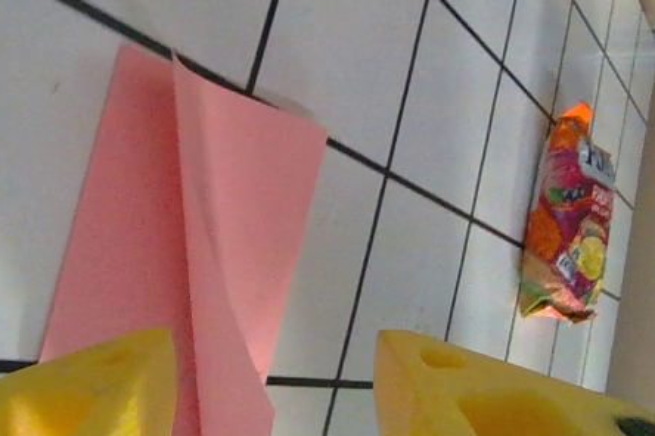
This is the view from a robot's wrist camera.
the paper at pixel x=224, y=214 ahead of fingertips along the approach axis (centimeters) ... 10.7
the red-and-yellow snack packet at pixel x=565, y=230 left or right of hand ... right
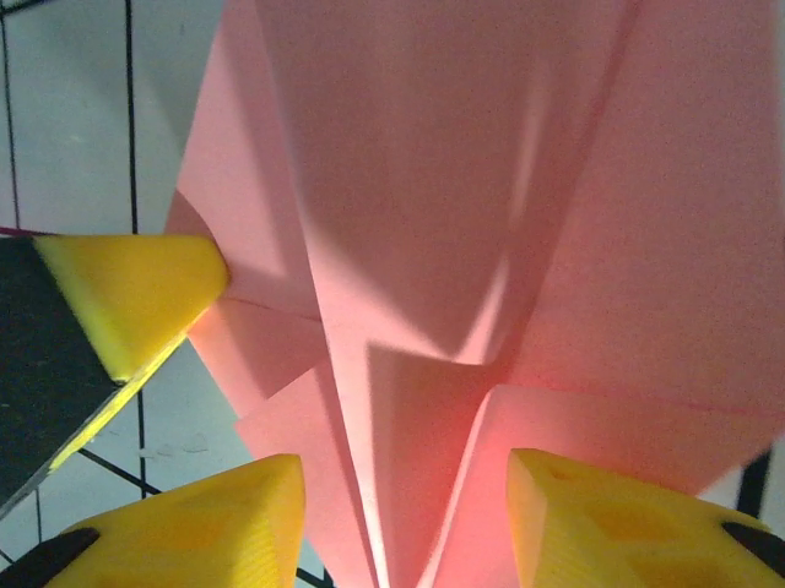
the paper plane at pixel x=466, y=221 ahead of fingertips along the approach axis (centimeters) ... 3.6
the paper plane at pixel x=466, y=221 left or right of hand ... right
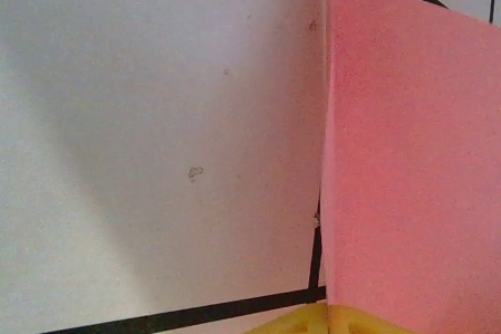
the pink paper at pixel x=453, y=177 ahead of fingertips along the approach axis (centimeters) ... 5.1
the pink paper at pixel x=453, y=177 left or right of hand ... right
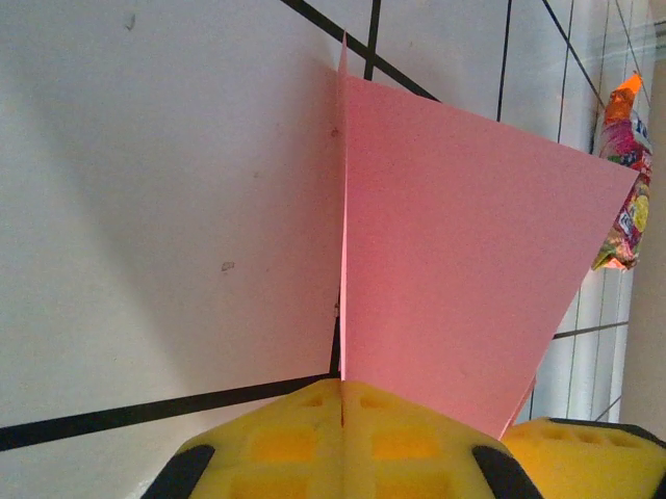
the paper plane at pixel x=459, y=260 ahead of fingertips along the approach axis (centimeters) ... 5.1
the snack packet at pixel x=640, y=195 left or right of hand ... right
